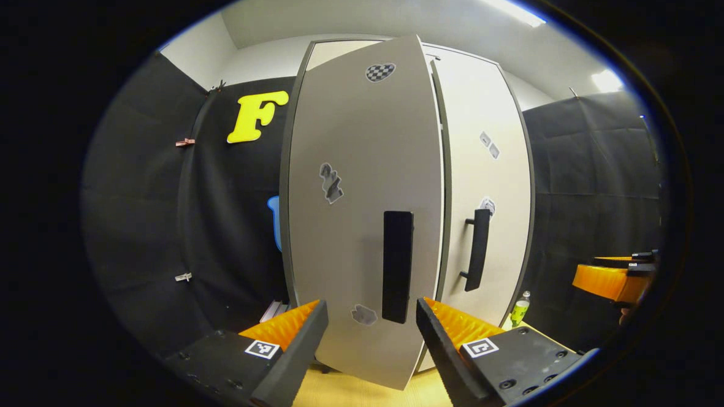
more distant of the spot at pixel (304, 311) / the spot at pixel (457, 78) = spot at pixel (457, 78)
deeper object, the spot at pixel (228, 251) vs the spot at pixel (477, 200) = spot at pixel (228, 251)
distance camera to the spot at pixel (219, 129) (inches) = 28.2
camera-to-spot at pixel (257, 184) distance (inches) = 31.1
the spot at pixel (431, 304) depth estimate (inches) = 4.7
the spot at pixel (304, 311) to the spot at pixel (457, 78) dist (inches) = 13.1
